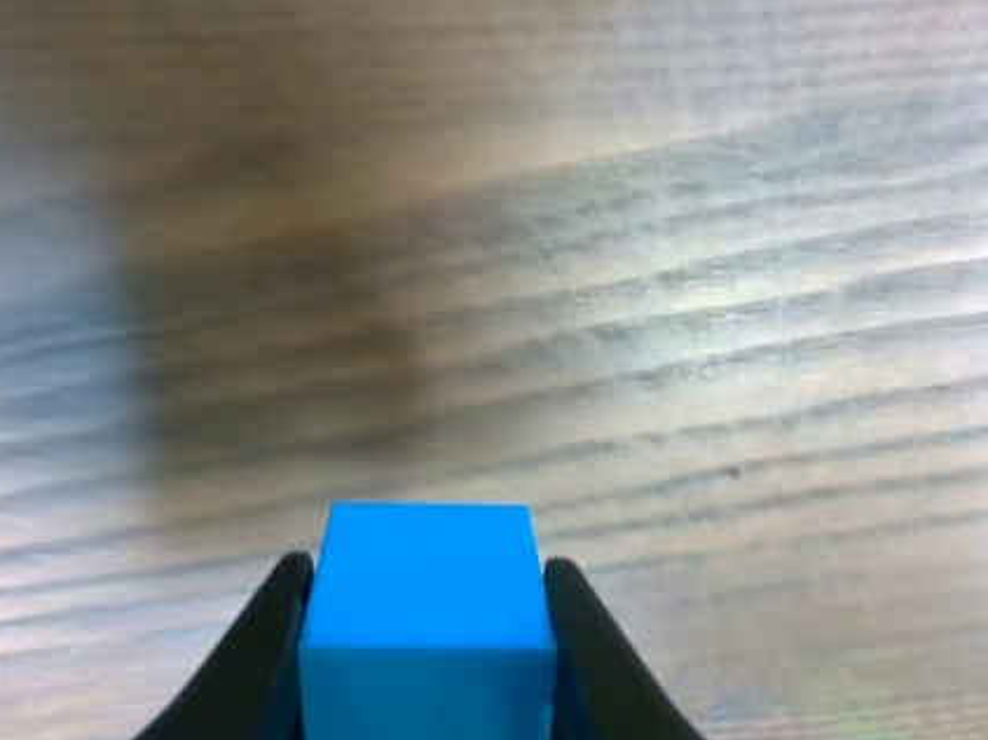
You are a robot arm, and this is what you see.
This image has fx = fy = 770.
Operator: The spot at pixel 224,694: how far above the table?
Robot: ~6.3 centimeters
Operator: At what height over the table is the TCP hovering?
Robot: ~3.2 centimeters
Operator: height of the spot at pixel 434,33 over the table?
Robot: ~0.0 centimeters
